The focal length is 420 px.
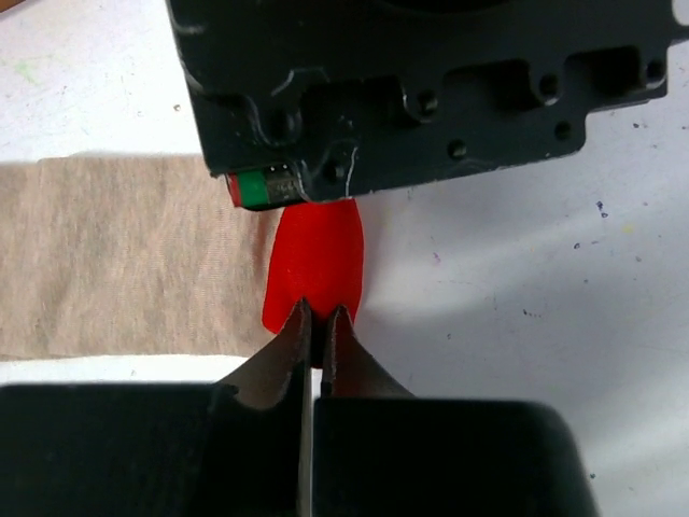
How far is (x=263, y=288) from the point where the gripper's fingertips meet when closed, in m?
0.032

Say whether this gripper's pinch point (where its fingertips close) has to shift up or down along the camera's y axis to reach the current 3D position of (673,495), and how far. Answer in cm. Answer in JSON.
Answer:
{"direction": "down", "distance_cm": 6.6}

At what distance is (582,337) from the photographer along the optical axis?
154mm

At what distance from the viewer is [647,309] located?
15.2 cm

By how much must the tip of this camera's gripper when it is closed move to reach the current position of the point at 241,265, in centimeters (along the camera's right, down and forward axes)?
(-3.4, -1.6, 1.9)

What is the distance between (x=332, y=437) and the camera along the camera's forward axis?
0.033 metres

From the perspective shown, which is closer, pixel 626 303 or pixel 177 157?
pixel 626 303

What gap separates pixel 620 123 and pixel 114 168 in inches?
7.90

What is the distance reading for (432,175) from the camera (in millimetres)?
65

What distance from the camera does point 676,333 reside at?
0.151m

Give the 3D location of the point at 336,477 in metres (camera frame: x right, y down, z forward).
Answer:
(0.000, 0.016, 0.031)

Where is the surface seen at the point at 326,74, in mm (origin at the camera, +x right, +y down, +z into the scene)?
(-2, -24, 53)

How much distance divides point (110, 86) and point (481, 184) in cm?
15.9

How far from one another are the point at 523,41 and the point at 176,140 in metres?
0.149

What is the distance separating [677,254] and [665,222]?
12 millimetres

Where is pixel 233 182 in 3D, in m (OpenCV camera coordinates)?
(-0.016, -0.012, 0.063)

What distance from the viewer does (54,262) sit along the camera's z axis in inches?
7.01

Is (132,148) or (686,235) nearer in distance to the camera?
(686,235)

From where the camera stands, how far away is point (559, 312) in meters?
0.155

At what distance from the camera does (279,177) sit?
63mm

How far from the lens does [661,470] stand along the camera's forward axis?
15.0 cm

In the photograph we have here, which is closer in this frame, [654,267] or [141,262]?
[654,267]

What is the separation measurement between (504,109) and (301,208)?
88mm

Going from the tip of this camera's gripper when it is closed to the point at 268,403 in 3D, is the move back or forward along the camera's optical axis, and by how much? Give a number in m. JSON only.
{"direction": "back", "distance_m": 0.083}
